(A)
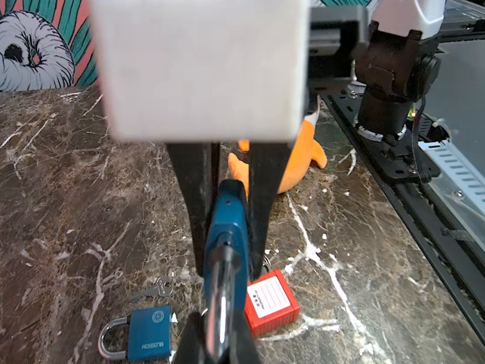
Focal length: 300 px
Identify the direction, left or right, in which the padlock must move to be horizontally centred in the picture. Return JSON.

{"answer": "right"}

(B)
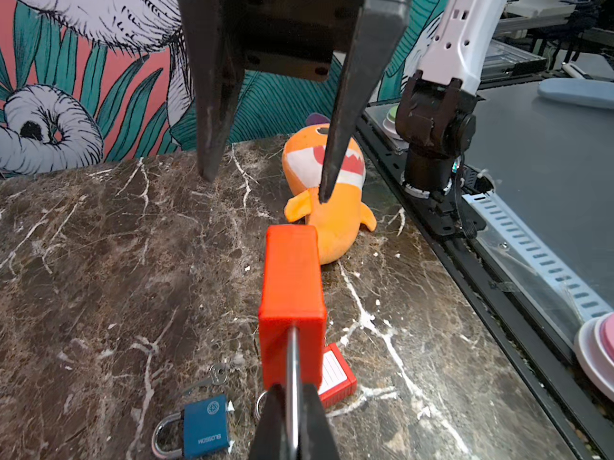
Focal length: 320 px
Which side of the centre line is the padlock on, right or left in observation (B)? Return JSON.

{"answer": "left"}

